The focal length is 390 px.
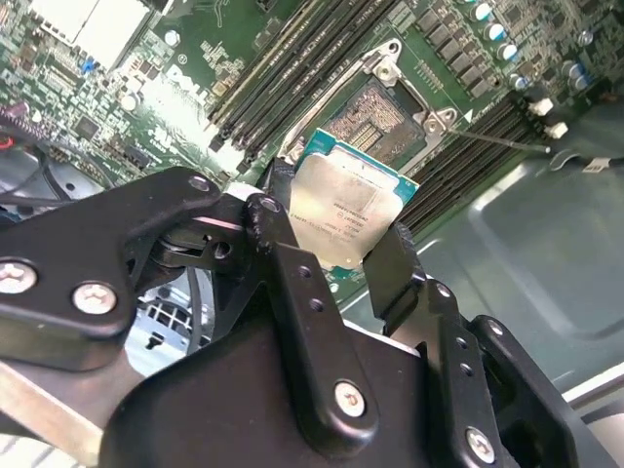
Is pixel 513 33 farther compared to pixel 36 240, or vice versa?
pixel 513 33

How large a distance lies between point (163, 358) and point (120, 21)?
18.9 centimetres

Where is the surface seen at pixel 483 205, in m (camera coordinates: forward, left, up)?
(0.272, -0.122, 0.018)

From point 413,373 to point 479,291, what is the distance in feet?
0.530

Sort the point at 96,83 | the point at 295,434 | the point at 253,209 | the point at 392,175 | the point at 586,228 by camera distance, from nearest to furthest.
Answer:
1. the point at 295,434
2. the point at 253,209
3. the point at 392,175
4. the point at 586,228
5. the point at 96,83

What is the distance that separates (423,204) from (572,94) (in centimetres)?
11.4

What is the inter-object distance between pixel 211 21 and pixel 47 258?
19.0cm

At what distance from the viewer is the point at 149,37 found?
0.214 m

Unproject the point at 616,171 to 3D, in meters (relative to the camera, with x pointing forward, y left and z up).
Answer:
(0.210, -0.169, 0.033)

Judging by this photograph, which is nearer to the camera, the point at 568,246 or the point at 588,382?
the point at 588,382

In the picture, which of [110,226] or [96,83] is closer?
[110,226]

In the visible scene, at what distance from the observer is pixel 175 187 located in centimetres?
10.1

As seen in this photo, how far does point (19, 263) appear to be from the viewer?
0.061 meters

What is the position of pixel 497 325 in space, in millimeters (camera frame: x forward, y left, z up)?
(117, -57, -29)

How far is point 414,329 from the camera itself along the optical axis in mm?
111

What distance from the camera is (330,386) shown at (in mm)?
64

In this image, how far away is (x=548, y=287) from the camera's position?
0.199 m

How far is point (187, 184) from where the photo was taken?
4.12 inches

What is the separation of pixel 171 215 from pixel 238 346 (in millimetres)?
38

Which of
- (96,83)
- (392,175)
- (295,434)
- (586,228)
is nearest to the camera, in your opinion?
(295,434)

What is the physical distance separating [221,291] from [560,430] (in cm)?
9.0

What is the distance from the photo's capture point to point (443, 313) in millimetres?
112

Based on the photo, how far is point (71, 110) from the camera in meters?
0.232
